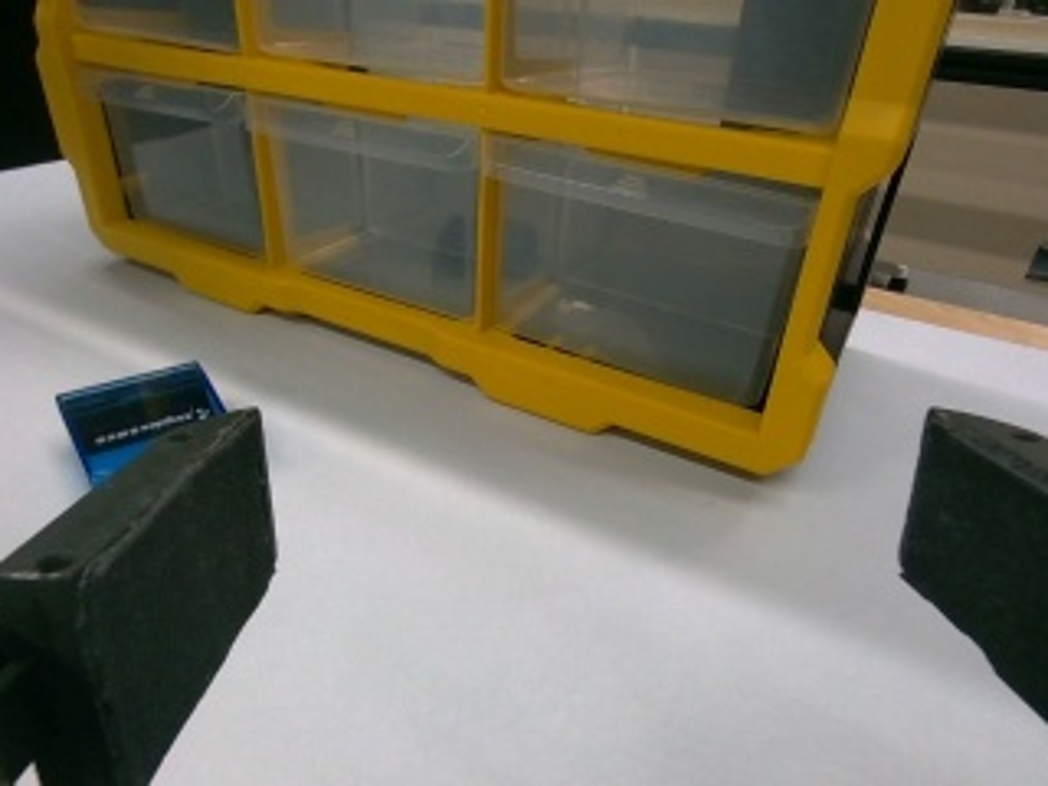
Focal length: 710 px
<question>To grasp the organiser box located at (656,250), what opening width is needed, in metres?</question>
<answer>Around 0.109 m across.</answer>
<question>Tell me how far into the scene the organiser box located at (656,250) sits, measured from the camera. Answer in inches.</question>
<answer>10.0 in or so.</answer>
